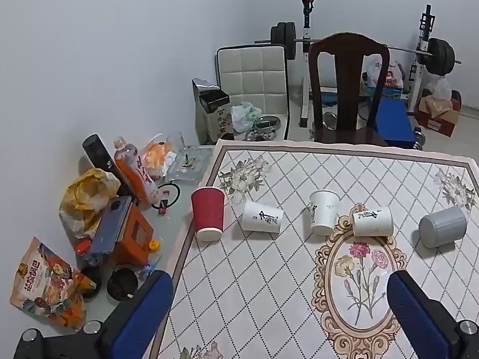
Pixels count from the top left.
The red ribbed cup @ <209, 214> — depth? A rough figure will do. Answer: 59 cm.
Which of the floral diamond-pattern cloth @ <277, 311> or the dark wooden chair @ <347, 86> is the shorter distance from the camera? Answer: The floral diamond-pattern cloth.
How far should the jaws open to grab the white printed cup @ <262, 216>? A rough figure will do. Answer: 6 cm.
